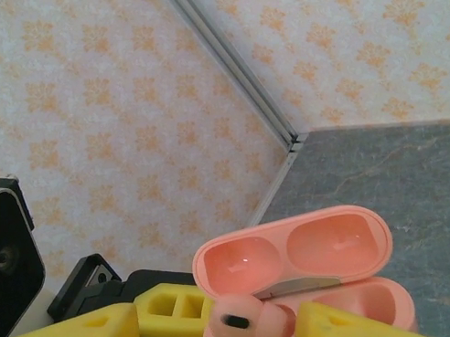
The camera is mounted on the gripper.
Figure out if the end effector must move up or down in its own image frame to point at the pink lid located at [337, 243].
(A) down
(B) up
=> (B) up
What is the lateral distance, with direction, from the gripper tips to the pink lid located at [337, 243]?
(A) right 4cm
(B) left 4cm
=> (A) right 4cm
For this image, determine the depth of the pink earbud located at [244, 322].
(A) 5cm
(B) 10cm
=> (B) 10cm
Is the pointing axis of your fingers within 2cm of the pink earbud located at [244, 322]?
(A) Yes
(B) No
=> (A) Yes
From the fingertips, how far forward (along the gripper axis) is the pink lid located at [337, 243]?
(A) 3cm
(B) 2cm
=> (B) 2cm
